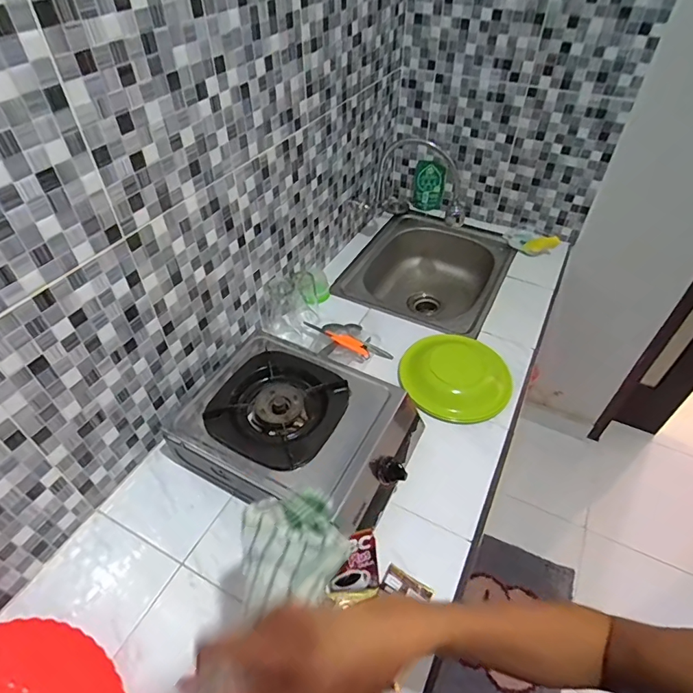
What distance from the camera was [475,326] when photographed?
3.729 ft

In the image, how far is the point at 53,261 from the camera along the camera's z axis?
0.558m

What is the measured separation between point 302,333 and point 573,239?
2.778ft

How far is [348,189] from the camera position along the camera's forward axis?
119.4 cm

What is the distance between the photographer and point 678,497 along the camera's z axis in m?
1.684

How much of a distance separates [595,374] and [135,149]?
158.7 centimetres

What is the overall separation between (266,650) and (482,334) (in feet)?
2.996

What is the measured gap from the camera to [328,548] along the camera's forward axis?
0.399m

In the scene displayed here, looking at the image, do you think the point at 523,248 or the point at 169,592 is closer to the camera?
the point at 169,592

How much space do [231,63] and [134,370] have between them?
0.509 m

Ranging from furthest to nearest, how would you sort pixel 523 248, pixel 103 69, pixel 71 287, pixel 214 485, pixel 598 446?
pixel 598 446
pixel 523 248
pixel 214 485
pixel 71 287
pixel 103 69

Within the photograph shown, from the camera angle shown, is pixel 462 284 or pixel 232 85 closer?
pixel 232 85

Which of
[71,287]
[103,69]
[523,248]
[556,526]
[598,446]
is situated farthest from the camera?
[598,446]

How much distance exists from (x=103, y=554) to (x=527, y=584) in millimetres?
1217

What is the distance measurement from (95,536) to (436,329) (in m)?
0.790

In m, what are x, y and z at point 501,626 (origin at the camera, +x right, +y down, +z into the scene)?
(0.117, 0.212, 0.340)

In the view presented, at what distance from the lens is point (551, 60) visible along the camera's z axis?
1.035 metres

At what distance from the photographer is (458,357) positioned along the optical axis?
95.4 cm

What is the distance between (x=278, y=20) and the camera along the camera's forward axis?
29.42 inches

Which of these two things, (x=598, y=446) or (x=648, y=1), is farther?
(x=598, y=446)

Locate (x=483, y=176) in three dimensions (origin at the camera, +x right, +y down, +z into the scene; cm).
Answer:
(39.0, -48.4, 128.3)

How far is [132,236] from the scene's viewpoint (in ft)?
2.120

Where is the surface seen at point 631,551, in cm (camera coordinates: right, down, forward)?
(91.0, 65.6, 143.6)
